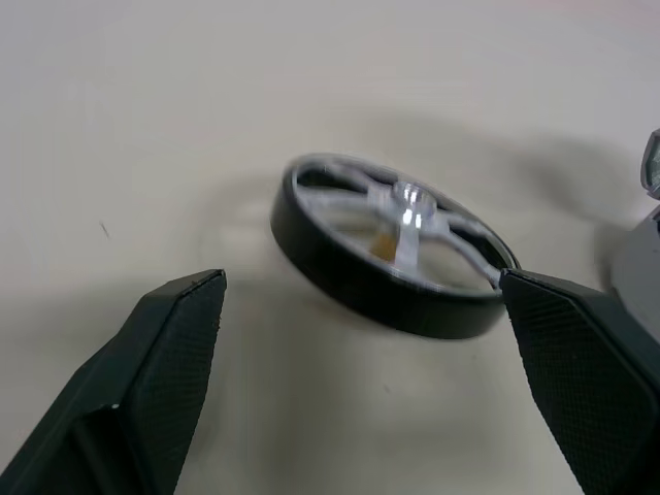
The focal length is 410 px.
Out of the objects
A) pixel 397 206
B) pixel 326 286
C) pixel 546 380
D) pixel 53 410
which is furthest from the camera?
pixel 397 206

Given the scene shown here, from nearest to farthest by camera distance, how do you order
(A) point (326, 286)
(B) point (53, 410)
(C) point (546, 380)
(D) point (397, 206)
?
(B) point (53, 410)
(C) point (546, 380)
(A) point (326, 286)
(D) point (397, 206)

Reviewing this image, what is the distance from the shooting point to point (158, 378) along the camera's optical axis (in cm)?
6.3

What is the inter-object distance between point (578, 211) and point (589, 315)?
0.160 m

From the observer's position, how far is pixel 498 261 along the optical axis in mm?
139

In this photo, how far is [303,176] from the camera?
5.24 inches

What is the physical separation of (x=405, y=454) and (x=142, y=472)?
0.207 ft

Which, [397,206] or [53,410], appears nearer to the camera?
[53,410]

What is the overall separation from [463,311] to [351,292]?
2.9 centimetres

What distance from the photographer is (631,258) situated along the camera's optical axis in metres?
0.161

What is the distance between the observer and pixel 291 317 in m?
0.124

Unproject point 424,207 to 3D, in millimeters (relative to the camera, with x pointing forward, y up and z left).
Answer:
(137, 14, -31)

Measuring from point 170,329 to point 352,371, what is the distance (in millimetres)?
63

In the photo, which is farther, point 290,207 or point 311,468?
point 290,207

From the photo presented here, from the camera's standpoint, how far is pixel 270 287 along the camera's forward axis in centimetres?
12.9

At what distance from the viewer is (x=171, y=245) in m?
0.131

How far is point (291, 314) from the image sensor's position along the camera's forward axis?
12.4cm

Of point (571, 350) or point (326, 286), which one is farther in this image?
point (326, 286)

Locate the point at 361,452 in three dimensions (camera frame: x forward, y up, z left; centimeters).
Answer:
(10.0, -5.0, -0.8)

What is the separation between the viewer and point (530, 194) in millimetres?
204

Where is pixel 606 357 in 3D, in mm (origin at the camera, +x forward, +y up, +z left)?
(64, -17, -44)

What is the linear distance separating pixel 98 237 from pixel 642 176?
0.195 meters

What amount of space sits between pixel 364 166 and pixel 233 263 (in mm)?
61
